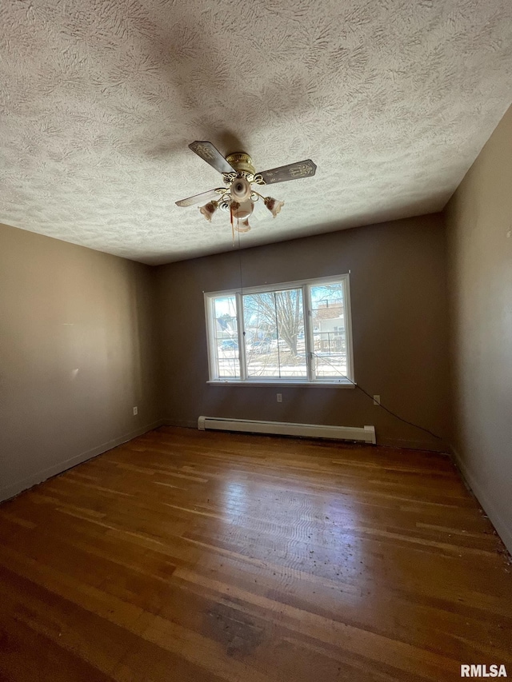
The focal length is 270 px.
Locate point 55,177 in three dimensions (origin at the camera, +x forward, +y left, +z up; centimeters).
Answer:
(186, 139, 113)

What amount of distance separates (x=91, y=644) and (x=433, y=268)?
384 centimetres

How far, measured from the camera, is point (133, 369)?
3.92m

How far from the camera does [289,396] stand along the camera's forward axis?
11.6 ft

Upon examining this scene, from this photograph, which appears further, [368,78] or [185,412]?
[185,412]

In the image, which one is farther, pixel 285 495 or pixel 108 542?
pixel 285 495

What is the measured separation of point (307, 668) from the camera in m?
1.10

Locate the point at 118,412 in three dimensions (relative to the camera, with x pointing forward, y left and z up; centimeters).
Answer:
(365, 187, -98)

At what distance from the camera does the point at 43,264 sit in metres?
2.85

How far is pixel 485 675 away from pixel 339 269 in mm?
3112

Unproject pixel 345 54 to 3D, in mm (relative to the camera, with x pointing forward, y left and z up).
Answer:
(1121, -373, 1197)

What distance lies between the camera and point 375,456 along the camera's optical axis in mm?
2865

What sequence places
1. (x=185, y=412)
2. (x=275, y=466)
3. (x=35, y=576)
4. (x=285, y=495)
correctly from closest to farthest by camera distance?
(x=35, y=576), (x=285, y=495), (x=275, y=466), (x=185, y=412)

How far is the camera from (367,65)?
3.84 feet

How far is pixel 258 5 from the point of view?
938 mm

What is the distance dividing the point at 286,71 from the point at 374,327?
2.56 meters

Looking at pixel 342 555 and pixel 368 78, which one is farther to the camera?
pixel 342 555

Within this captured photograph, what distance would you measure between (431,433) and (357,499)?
137 cm

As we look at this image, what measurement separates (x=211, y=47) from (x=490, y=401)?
256 centimetres

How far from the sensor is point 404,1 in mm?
944

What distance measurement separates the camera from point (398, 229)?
3012mm

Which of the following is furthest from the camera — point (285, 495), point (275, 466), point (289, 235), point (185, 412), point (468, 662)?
point (185, 412)

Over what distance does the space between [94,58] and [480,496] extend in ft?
11.3
